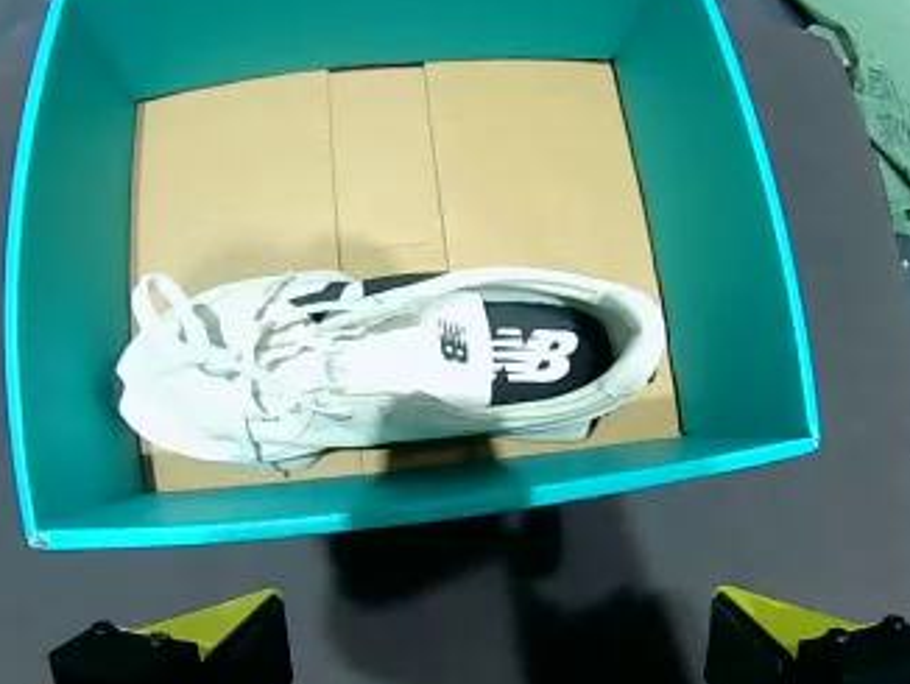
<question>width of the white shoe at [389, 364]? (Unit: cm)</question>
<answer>About 7.4 cm.</answer>
